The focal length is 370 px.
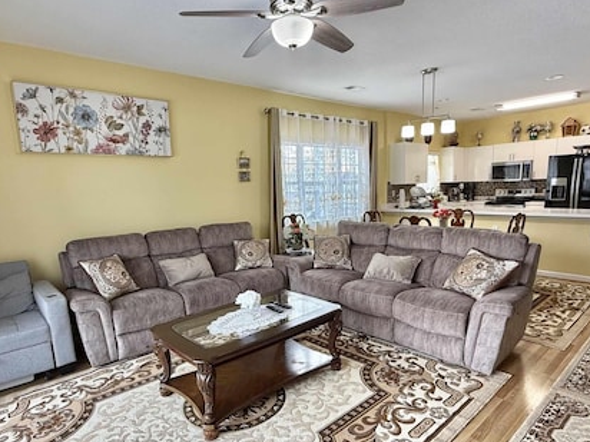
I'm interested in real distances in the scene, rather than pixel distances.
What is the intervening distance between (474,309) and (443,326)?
0.26 m

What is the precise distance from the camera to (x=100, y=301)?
9.78 ft

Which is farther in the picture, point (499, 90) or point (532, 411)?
point (499, 90)

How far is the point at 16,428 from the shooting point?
222 centimetres

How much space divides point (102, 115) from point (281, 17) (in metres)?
2.36

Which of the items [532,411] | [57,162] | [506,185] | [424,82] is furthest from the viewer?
[506,185]

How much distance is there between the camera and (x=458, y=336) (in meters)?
2.75

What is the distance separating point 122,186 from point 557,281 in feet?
18.4

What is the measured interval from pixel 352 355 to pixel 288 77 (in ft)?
10.5

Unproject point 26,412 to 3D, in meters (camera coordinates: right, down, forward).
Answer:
(-1.76, 1.26, 2.38)

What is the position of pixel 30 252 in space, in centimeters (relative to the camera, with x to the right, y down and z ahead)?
(-236, 29, 335)

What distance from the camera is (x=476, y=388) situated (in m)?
2.50

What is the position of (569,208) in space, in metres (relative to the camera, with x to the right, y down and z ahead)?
(4.52, -0.19, 6.16)

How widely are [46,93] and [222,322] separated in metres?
2.62

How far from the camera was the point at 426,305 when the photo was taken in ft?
9.63

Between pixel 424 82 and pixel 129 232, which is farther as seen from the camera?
pixel 424 82

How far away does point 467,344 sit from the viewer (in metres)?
2.73

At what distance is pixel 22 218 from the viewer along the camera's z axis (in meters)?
3.31

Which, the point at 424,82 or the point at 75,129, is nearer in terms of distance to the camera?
the point at 75,129

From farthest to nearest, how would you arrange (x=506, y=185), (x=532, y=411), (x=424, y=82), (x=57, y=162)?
1. (x=506, y=185)
2. (x=424, y=82)
3. (x=57, y=162)
4. (x=532, y=411)

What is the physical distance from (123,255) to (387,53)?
3196 millimetres

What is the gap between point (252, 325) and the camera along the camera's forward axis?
2.49 m

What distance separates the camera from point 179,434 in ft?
6.94
